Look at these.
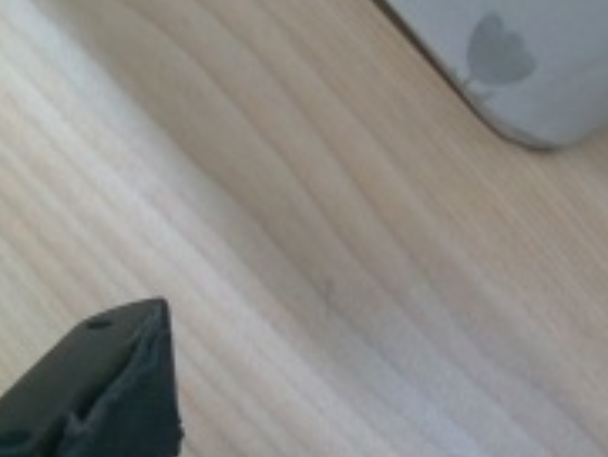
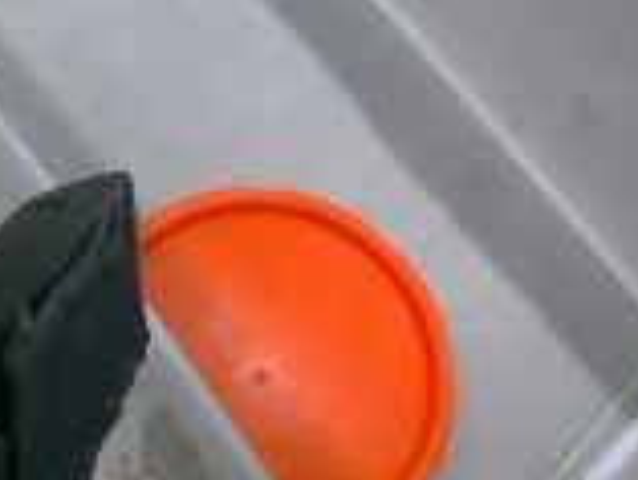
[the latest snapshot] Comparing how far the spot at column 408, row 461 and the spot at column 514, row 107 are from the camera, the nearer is the spot at column 408, row 461.
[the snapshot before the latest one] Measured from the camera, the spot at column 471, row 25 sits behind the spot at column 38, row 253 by 2.5 cm.
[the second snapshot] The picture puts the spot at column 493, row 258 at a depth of 41.6 cm.
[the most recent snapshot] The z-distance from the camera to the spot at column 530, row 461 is 38.0 cm.
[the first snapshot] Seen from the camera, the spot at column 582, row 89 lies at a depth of 17.4 cm.
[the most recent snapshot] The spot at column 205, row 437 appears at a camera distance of 15.7 cm.
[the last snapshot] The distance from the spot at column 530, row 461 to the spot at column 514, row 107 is 17.0 cm.
